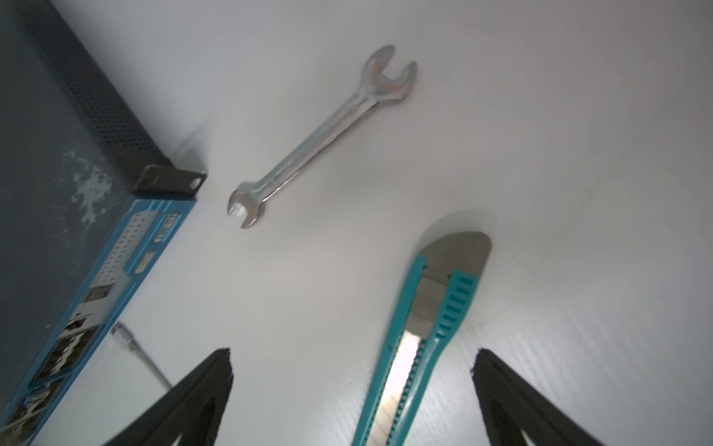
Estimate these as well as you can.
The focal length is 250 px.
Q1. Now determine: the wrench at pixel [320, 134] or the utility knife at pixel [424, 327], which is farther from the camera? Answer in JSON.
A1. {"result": "wrench"}

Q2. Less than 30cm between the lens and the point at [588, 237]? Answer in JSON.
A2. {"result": true}

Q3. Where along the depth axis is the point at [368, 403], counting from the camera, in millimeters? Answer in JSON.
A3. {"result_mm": 152}

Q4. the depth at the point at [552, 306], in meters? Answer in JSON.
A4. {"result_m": 0.126}

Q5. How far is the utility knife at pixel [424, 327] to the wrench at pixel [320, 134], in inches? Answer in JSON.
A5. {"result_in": 4.9}

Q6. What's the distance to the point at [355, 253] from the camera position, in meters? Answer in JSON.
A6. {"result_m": 0.158}

